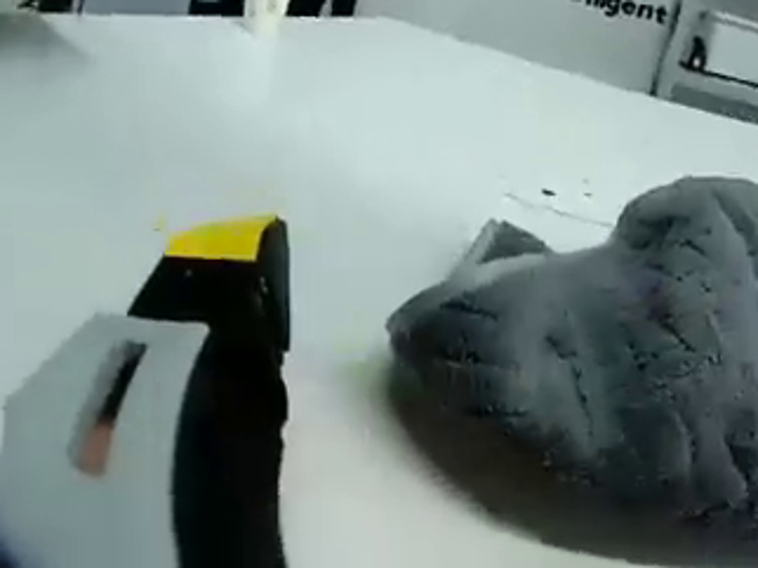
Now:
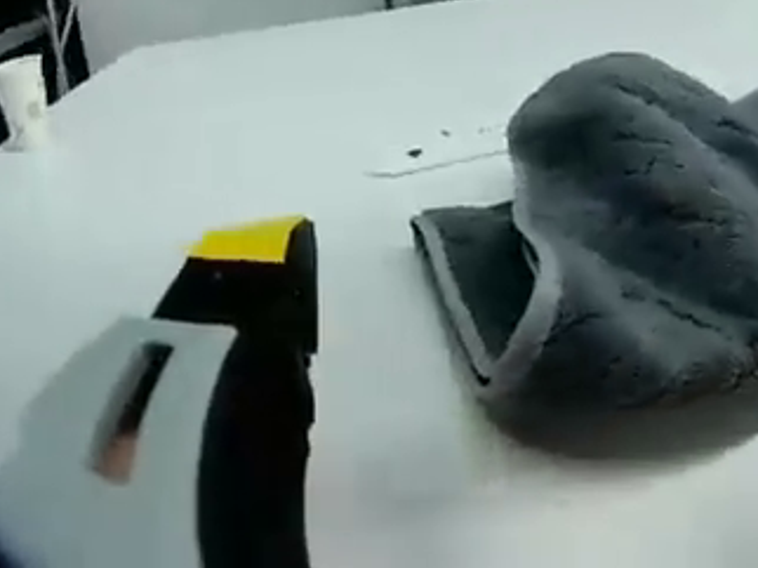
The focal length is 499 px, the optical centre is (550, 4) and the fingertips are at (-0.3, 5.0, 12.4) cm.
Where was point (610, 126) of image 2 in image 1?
[688, 231]
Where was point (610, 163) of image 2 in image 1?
[665, 262]
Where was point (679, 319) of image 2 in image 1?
[574, 392]
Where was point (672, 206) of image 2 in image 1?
[670, 314]
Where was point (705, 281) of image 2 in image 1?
[630, 384]
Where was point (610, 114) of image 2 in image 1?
[696, 221]
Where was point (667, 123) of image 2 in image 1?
[737, 253]
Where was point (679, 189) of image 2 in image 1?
[686, 303]
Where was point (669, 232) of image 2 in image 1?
[647, 332]
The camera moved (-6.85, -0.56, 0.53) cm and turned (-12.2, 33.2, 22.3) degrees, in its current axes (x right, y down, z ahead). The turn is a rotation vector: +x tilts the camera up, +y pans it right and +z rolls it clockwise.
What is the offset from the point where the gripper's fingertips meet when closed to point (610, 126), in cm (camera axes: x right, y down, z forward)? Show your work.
In image 1: (688, 231)
Lens distortion: too large to triangulate
Depth by eye ≈ 21.0 cm
Right of the camera = (x - centre x) × depth / focal length = (610 - 550) × 21.0 / 499 = 2.5 cm
Down from the camera = (y - centre y) × depth / focal length = (126 - 4) × 21.0 / 499 = 5.1 cm
From the fingertips = (right, down, depth) - fingertips = (2.5, 5.1, 21.0) - (-0.3, 5.0, 12.4) = (2.8, 0.1, 8.6) cm
Would closing now pinch that exact spot? no
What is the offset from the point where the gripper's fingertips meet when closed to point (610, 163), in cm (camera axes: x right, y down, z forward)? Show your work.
In image 1: (665, 262)
Lens distortion: too large to triangulate
Depth by eye ≈ 20.0 cm
Right of the camera ≈ 2.5 cm
Down from the camera ≈ 6.6 cm
From the fingertips = (right, down, depth) - fingertips = (2.5, 6.6, 20.0) - (-0.3, 5.0, 12.4) = (2.8, 1.6, 7.6) cm
Would closing now pinch that exact spot? no
